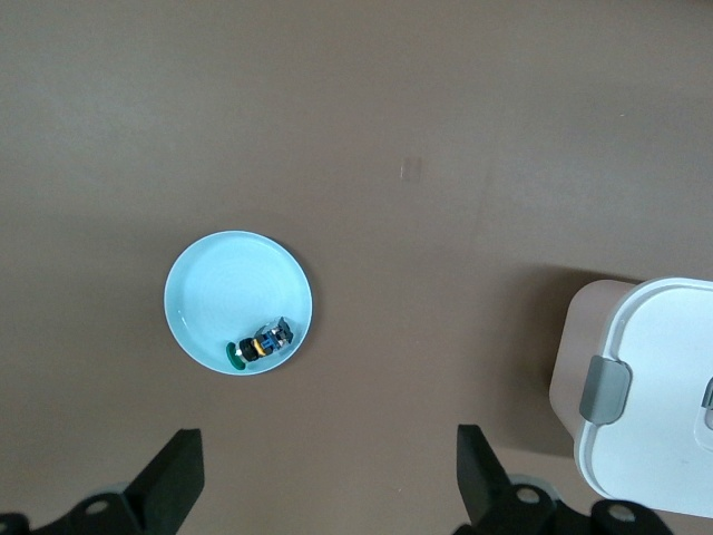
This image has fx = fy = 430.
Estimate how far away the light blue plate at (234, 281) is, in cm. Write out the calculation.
Physical span: about 18.6 cm
Edge pixels: (164, 302), (311, 302)
Span in the image = 311 - 164 = 147 px
Distance = focal length * physical span / span in the image = 430 * 18.6 / 147 = 54.4 cm
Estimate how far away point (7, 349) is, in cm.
56.9
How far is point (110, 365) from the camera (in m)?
0.572
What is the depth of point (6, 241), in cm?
54.7
